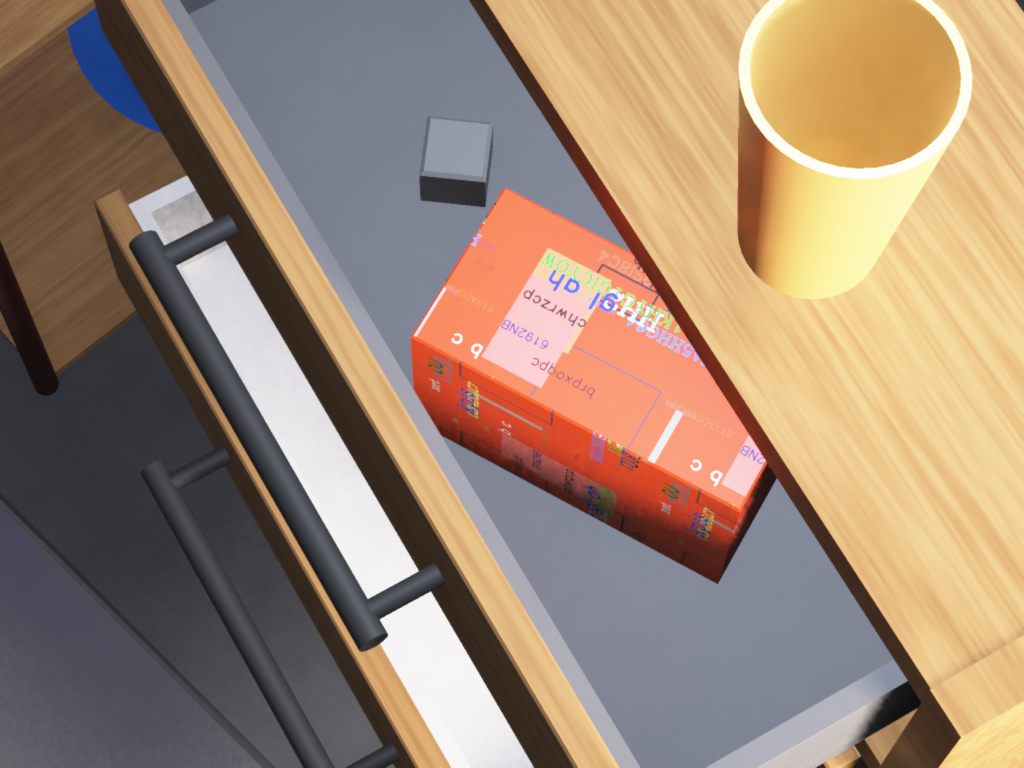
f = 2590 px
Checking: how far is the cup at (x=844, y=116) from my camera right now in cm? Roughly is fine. Around 81 centimeters.
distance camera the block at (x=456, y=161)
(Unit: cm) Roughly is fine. Around 93 centimeters.
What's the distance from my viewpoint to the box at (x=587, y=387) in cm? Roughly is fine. Around 83 centimeters.
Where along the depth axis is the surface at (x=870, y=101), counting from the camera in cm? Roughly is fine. Around 79 centimeters.
